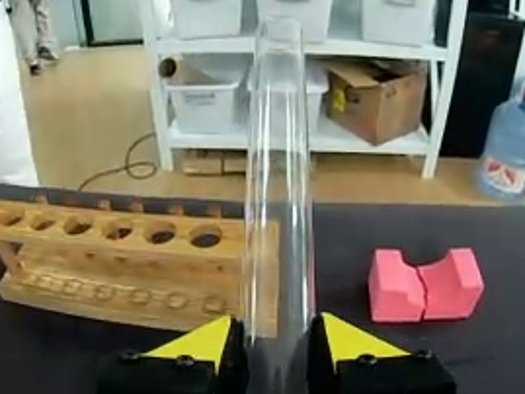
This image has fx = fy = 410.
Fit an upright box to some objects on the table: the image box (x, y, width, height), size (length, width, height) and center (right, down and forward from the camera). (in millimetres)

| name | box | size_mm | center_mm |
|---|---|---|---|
| pink block | [369, 250, 56, 74] | [40, 38, 37] | [99, 72, 296] |
| pink block | [418, 248, 66, 72] | [40, 39, 39] | [142, 73, 292] |

